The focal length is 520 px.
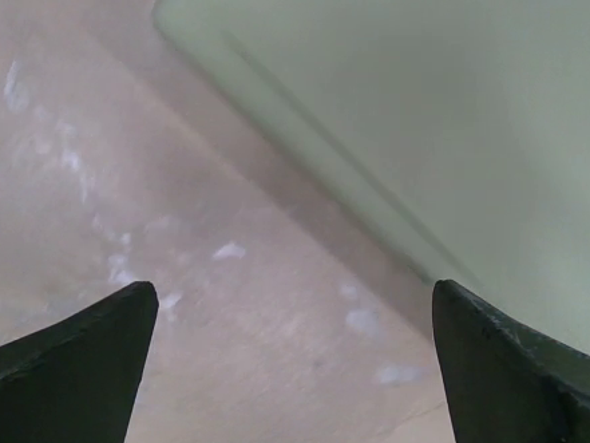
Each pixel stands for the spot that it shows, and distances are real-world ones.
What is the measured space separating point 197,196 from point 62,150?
58mm

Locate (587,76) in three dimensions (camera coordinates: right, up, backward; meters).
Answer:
(0.130, 0.064, -0.222)

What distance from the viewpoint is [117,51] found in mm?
207

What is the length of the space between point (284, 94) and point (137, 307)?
0.380 ft

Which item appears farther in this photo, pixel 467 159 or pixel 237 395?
pixel 237 395

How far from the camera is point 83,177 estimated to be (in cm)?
22.2

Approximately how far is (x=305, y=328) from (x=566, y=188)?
0.461 ft

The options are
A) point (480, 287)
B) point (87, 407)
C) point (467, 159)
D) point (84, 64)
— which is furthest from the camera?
point (480, 287)

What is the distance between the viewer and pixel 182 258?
237mm

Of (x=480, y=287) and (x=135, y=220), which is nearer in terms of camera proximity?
(x=135, y=220)

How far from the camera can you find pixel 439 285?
0.14 meters

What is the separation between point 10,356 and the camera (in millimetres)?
93

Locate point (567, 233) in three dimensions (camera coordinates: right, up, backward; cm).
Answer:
(13.2, -0.6, -24.4)

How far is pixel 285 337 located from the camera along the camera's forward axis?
254mm

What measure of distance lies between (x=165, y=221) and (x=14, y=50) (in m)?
0.09

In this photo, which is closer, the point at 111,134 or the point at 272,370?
the point at 111,134

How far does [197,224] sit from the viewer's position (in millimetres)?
232

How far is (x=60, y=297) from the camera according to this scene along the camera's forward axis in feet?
0.79

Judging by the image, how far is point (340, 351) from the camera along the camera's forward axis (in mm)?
259

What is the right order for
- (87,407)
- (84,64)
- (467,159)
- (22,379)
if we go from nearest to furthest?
1. (22,379)
2. (87,407)
3. (84,64)
4. (467,159)

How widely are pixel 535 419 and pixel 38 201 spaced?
0.21 metres

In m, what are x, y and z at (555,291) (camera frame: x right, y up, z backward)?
(0.130, -0.035, -0.253)

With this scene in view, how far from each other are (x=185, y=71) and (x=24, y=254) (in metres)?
0.11
